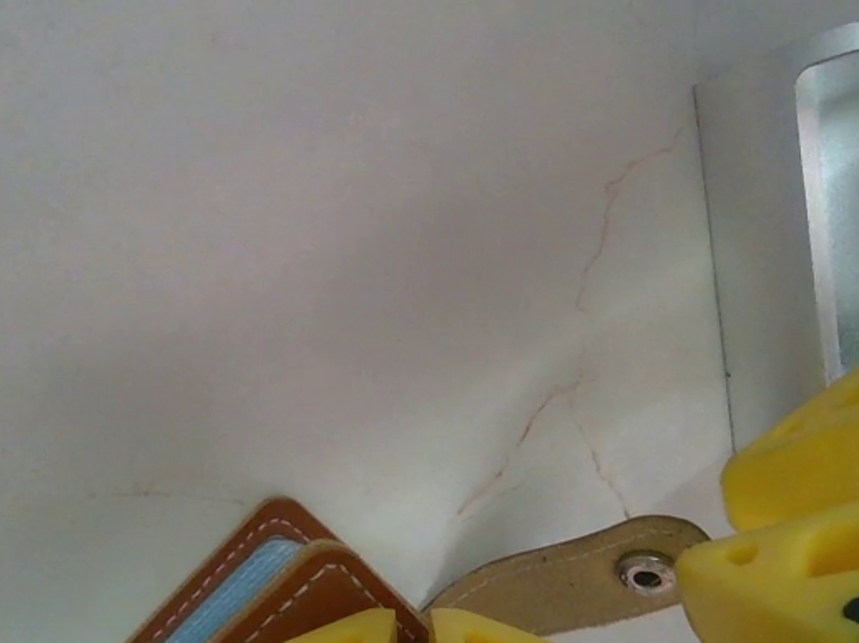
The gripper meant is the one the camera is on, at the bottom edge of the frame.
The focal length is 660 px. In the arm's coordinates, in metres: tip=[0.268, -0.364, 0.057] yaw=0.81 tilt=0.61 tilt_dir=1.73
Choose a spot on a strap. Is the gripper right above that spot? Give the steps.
Strap: pixel (569, 589)
Where the gripper would land: (406, 634)
Error right in the image ≈ 0.038 m
Error up in the image ≈ -0.001 m
Image right, in the arm's axes = (cos(yaw), sin(yaw)) = (cos(0.81), sin(0.81)) = (0.689, 0.724)
Image up, in the arm's axes = (-sin(yaw), cos(yaw)) = (-0.724, 0.689)
Move = error right × image right + error up × image up = 0.038 × (0.689, 0.724) + (-0.001) × (-0.724, 0.689) = (0.027, 0.027) m
New position = tip + move = (0.268, -0.364) + (0.027, 0.027) = (0.295, -0.337) m
Distance to move = √(0.027² + 0.027²) = 0.038 m
Lined up (within 0.02 m)? 0.038 ≥ 0.02, so no
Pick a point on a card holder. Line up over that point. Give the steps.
Card holder: pixel (294, 574)
Where the gripper would land: (406, 634)
Error right in the image ≈ -0.016 m
Error up in the image ≈ 0.010 m
Image right, in the arm's axes = (cos(yaw), sin(yaw)) = (cos(0.81), sin(0.81)) = (0.689, 0.724)
Image up, in the arm's axes = (-sin(yaw), cos(yaw)) = (-0.724, 0.689)
Move = error right × image right + error up × image up = -0.016 × (0.689, 0.724) + 0.010 × (-0.724, 0.689) = (-0.018, -0.005) m
New position = tip + move = (0.268, -0.364) + (-0.018, -0.005) = (0.250, -0.369) m
Distance to move = √((-0.018)² + (-0.005)²) = 0.019 m
Lined up to begin with (within 0.02 m)? 0.019 < 0.02, so yes
